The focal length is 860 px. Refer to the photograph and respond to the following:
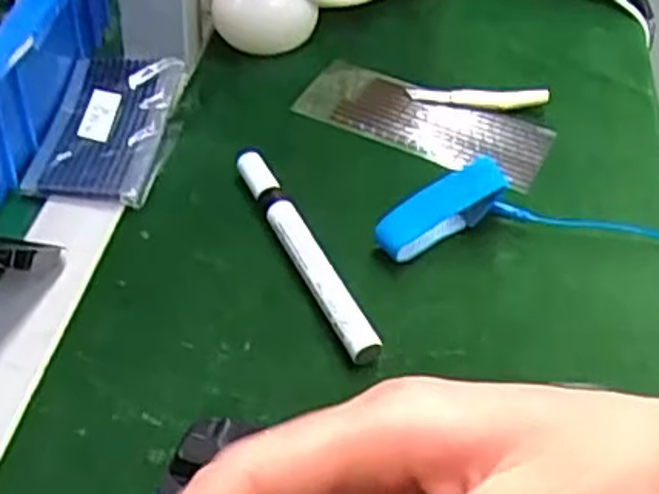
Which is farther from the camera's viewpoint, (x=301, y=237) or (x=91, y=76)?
(x=91, y=76)

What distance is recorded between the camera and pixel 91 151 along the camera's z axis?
1.534ft

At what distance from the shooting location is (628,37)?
60.7 centimetres

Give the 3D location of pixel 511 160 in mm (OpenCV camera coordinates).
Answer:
(106, -50, 496)

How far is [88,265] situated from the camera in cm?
41.7

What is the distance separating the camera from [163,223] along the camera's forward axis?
17.26 inches

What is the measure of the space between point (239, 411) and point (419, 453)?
0.599 ft

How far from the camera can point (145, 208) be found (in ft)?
1.45

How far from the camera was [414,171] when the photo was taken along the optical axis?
0.49 m

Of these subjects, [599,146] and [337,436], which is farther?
[599,146]

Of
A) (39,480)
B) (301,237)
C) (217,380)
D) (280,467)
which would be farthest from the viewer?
(301,237)

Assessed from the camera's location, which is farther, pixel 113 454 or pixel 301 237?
pixel 301 237

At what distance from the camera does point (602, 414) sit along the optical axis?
0.22 metres

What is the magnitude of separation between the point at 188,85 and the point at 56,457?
10.18 inches

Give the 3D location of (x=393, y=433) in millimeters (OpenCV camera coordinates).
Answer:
(15, 44, 204)

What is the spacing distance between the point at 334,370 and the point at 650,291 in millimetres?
169

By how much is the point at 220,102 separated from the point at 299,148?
0.06m

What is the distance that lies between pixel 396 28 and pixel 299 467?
0.42m

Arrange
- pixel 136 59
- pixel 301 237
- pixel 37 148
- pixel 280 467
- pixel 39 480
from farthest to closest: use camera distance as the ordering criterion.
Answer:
1. pixel 136 59
2. pixel 37 148
3. pixel 301 237
4. pixel 39 480
5. pixel 280 467

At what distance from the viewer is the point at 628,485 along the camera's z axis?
19.9cm

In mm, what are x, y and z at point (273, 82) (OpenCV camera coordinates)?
(-35, -103, 537)

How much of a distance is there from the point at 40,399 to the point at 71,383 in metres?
0.01

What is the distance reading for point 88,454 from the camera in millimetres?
350
